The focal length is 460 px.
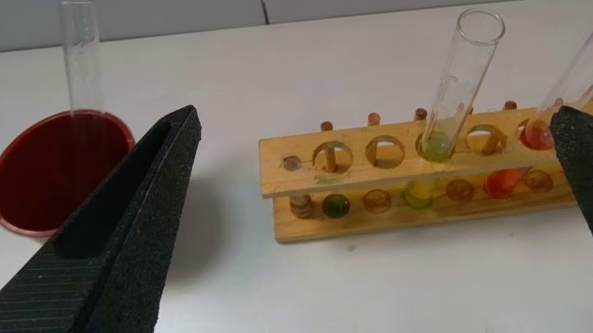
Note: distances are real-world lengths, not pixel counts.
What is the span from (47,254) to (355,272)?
0.260 m

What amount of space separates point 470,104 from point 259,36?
285 millimetres

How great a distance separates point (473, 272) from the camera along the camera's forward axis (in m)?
0.308

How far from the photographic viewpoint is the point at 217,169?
37.3cm

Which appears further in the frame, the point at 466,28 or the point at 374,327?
the point at 374,327

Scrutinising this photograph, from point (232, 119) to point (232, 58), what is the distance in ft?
0.232

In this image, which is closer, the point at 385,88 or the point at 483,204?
the point at 483,204

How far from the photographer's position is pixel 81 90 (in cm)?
27.8

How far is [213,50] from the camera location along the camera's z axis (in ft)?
1.439

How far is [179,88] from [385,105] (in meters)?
0.187

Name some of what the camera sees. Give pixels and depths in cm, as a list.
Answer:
- yellow tube (455, 88): 19.1 cm

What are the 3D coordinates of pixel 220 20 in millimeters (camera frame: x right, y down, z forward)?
(-72, -141, 436)

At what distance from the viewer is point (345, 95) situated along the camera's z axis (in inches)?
15.58

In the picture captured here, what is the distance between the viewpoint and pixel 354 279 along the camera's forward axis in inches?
12.47

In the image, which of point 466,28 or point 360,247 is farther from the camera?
point 360,247

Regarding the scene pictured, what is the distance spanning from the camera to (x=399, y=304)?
0.304 m

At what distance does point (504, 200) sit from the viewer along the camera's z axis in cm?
31.8

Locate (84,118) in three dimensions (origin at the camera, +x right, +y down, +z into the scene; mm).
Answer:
(-132, -31, 294)
